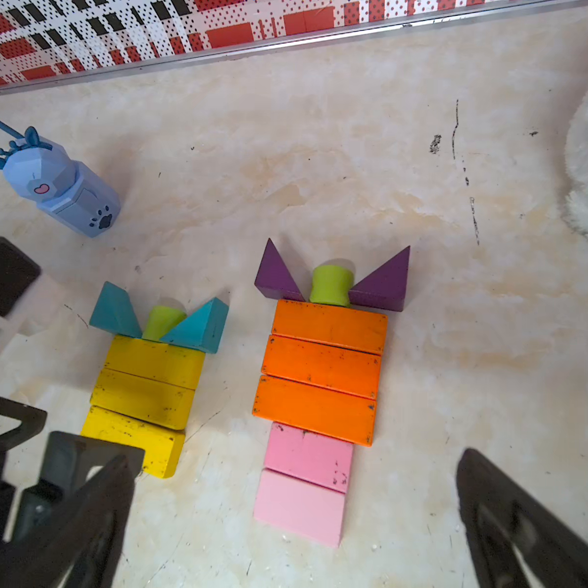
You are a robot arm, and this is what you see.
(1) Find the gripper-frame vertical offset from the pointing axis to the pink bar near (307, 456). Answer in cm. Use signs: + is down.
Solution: 11.1
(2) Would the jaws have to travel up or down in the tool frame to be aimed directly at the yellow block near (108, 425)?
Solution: down
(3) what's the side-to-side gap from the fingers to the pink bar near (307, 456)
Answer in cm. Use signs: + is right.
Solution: 1.2
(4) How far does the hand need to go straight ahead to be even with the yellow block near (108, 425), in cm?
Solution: 13.6
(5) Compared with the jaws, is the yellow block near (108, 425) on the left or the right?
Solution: left
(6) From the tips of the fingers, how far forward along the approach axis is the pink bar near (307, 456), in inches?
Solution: 3.7
